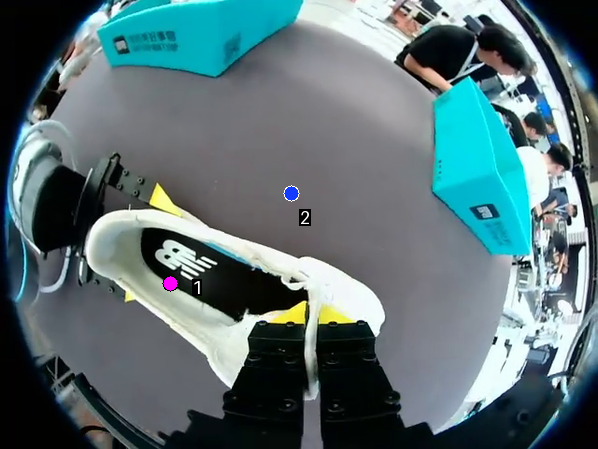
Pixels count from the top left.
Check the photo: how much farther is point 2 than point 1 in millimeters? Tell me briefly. In this image, point 2 is behind point 1 by roughly 80 mm.
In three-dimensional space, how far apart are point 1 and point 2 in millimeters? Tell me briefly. From point 1 to point 2 it is 167 mm.
